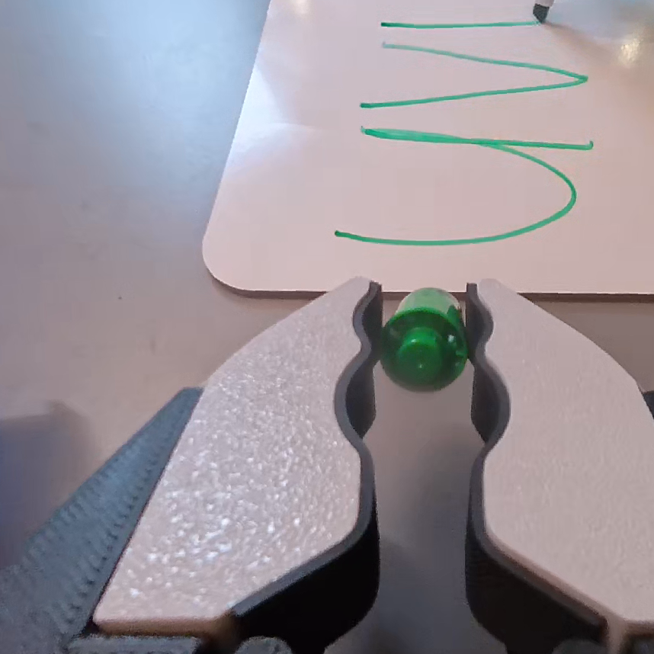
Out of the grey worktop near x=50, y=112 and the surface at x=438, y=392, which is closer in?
The surface at x=438, y=392.
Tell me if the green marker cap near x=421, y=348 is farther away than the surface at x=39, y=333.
No.
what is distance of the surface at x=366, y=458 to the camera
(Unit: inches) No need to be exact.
3 in.
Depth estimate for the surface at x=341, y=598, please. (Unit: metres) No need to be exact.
0.07 m.
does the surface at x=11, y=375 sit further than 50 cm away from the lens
No.
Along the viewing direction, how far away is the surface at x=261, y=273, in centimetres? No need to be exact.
21 cm.
